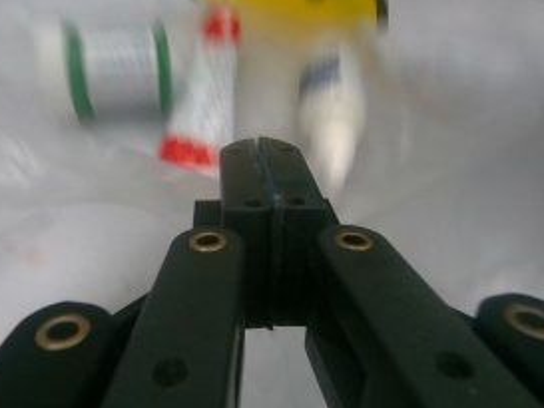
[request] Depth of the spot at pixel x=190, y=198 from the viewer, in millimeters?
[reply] 179 millimeters
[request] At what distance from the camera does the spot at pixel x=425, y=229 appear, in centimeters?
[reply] 19.1 centimeters
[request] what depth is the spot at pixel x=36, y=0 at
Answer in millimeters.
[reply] 251 millimeters
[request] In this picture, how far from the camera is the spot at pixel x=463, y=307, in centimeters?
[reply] 17.0 centimeters
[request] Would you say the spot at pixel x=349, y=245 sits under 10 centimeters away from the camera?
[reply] yes
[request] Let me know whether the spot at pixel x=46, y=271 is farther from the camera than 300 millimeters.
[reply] no
